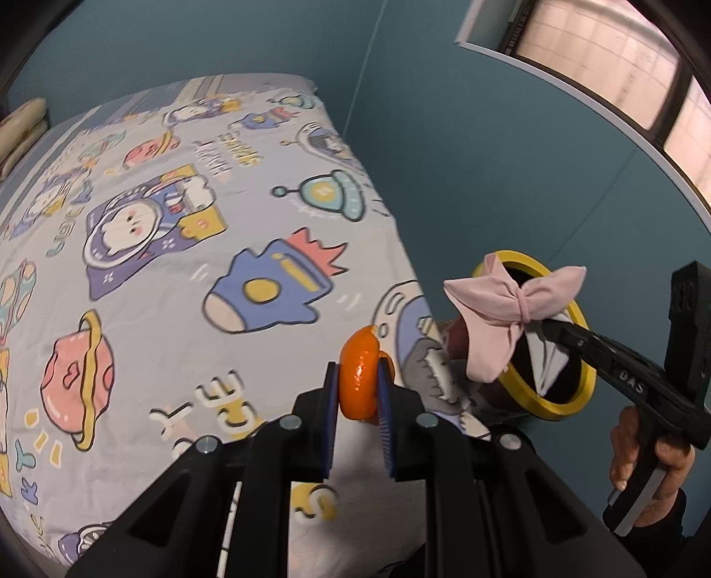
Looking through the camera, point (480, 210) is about 67 centimeters away.
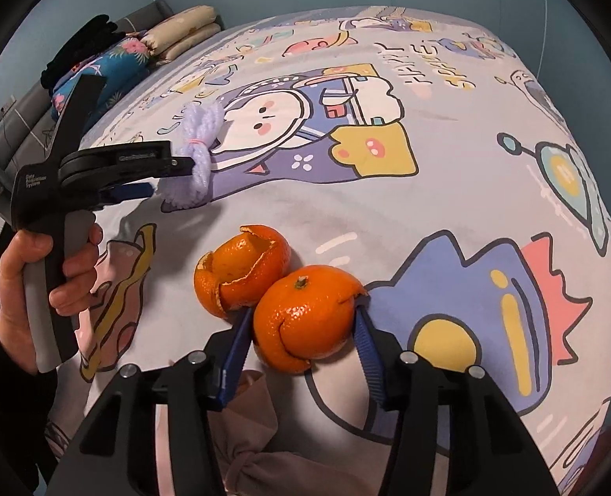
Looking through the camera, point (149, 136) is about 33 centimeters away.
